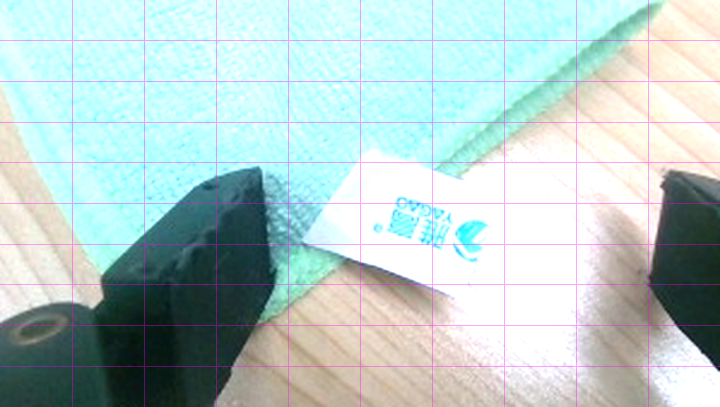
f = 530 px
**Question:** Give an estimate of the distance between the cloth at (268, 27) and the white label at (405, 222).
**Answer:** about 47 mm

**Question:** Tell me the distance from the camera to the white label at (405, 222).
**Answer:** about 90 mm

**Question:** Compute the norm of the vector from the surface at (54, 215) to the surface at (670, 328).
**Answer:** about 128 mm

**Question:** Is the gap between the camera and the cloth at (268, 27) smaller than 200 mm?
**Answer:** yes

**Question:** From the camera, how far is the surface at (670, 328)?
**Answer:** about 98 mm

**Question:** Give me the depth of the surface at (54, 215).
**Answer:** about 117 mm

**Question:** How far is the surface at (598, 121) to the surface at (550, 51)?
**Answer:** about 23 mm

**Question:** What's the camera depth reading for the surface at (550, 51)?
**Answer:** about 99 mm

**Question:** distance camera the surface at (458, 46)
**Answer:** about 105 mm

